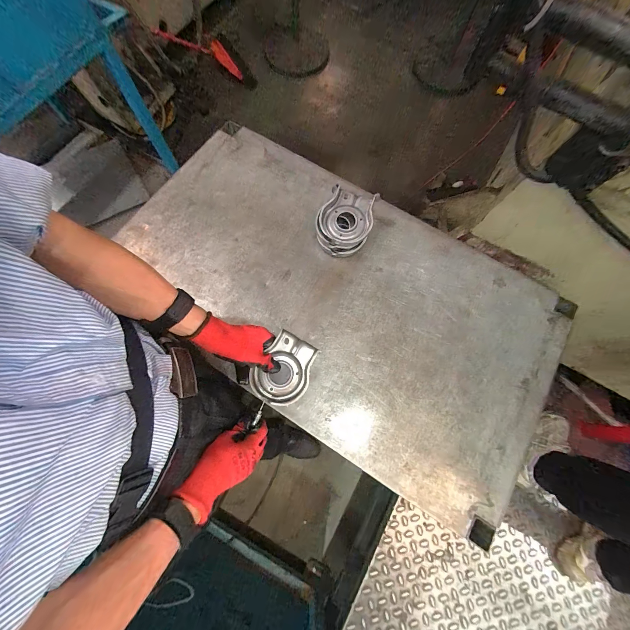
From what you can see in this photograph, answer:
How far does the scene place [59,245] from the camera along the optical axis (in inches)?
10.60

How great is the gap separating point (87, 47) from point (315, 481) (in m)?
1.67

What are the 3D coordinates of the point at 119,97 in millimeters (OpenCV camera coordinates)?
(-976, -1088, 1359)

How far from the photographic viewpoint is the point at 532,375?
0.52 metres

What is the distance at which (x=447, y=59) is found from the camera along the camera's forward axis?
1.116ft

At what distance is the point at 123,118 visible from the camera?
142.5cm

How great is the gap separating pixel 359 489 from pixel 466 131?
1198mm

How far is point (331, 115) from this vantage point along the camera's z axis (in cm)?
175.0

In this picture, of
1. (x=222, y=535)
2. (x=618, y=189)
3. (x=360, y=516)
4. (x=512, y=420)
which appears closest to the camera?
(x=618, y=189)

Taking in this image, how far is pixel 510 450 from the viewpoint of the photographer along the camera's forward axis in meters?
0.47

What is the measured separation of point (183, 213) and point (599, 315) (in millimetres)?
968

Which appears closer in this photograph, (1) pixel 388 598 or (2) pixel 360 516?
(1) pixel 388 598

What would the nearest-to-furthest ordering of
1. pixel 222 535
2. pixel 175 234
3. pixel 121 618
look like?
pixel 121 618 → pixel 175 234 → pixel 222 535

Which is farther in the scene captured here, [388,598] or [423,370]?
[388,598]

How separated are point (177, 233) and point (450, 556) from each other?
115.0 cm

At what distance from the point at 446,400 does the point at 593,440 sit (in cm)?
70.3

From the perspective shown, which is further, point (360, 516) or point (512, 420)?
point (360, 516)

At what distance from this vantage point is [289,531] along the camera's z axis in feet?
3.63

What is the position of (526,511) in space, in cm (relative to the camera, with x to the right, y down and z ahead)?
(66.0, 61.2, 84.8)

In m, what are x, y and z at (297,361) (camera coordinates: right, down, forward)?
(-0.032, 0.085, 0.501)

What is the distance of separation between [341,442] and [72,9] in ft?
4.20

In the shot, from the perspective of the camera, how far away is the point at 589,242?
50.2 centimetres

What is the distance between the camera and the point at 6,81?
0.68 m
